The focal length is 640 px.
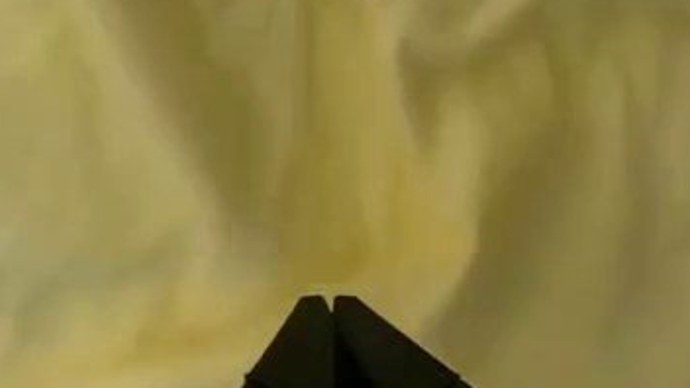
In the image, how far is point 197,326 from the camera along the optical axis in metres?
0.202

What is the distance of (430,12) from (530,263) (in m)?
0.076

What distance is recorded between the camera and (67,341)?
0.723 ft

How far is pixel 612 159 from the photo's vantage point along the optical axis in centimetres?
17.6

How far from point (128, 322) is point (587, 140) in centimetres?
15.4

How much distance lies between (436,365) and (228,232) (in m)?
0.119

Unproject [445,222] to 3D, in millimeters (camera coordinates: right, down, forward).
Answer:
(28, 8, 187)

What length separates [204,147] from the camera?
0.624 feet

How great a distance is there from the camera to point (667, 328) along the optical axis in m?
0.173

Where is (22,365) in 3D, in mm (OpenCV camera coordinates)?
(-123, 66, 228)

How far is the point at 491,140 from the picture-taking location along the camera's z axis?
18.4cm

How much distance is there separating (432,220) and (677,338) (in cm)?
6.9

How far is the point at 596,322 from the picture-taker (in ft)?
0.582

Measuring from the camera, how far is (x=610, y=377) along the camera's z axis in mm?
177

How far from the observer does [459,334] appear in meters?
0.186

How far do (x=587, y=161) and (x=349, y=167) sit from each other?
0.212ft

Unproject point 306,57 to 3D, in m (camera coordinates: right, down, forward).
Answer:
(-0.012, -0.041, 0.195)

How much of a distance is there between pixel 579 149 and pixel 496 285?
1.67 inches
